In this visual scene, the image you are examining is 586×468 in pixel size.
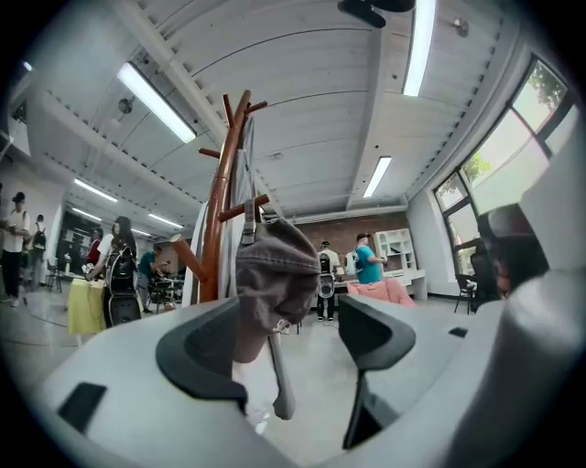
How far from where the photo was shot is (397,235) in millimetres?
3595

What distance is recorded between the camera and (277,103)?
1.31m

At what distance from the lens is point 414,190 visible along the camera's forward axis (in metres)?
2.80

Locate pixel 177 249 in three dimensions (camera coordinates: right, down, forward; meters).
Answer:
(-0.147, 0.022, 0.146)

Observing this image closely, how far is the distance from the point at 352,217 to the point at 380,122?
9.024 ft

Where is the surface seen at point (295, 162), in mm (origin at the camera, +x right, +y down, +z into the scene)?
(50, -1257, 2328)

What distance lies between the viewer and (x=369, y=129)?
4.860ft

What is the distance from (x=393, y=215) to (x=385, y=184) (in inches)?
50.38

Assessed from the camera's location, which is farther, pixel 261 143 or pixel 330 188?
pixel 330 188

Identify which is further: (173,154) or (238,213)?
(173,154)

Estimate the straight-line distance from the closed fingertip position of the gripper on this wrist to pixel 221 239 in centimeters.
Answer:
20.6

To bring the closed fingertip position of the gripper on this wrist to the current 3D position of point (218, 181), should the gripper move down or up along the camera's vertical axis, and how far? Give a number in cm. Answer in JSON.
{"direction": "up", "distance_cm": 16.6}

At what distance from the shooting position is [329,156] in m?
2.21

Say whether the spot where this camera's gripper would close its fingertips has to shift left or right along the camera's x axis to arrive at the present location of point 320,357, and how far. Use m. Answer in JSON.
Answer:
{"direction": "right", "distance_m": 0.333}

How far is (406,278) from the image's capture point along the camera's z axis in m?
3.37

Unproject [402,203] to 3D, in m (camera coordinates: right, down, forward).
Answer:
(3.251, -0.849, 3.423)

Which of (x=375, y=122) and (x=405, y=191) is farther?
(x=405, y=191)

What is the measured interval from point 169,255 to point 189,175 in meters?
3.99

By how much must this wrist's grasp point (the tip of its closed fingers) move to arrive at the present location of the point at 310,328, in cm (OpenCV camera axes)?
(33.1, 174.3, 213.3)

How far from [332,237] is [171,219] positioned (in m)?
5.27

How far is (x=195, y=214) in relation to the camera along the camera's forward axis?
3.69 m

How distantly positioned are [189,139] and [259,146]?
3.359 ft

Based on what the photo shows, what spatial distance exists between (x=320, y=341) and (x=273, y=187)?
309.9cm

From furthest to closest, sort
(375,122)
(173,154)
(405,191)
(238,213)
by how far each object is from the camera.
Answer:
1. (405,191)
2. (173,154)
3. (375,122)
4. (238,213)

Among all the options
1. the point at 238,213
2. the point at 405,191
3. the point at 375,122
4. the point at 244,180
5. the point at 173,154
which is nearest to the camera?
the point at 238,213

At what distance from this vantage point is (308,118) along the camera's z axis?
1521mm

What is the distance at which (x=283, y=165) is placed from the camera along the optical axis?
2.40 m
